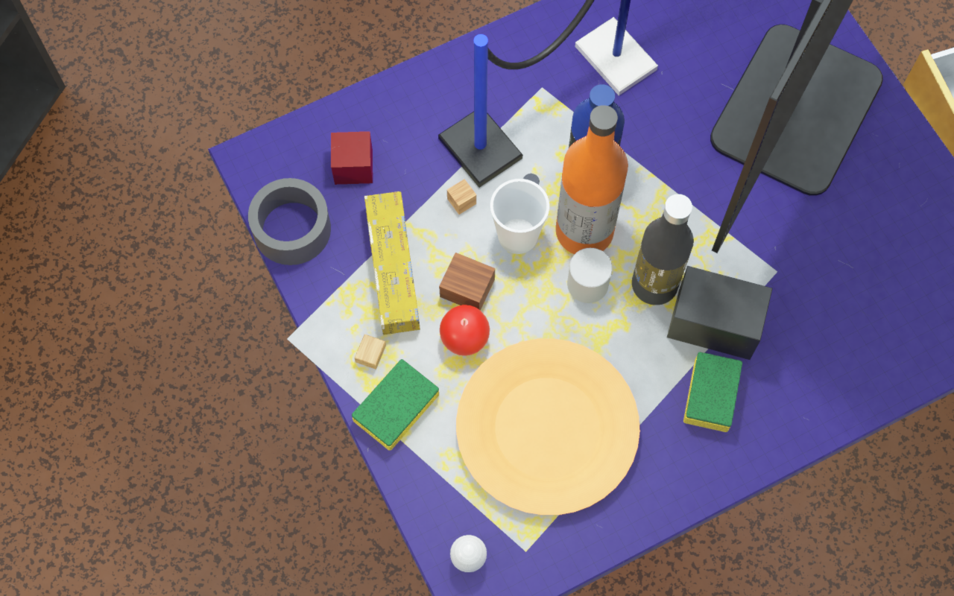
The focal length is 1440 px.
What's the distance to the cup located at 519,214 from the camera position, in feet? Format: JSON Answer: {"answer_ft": 6.1}
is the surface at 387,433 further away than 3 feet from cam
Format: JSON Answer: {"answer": true}
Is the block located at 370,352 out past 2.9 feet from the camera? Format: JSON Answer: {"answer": true}
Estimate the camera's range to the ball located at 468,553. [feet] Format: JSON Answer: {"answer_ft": 5.5}
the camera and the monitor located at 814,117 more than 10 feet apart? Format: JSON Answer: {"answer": false}
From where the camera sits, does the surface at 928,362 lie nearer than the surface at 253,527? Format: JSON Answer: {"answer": true}
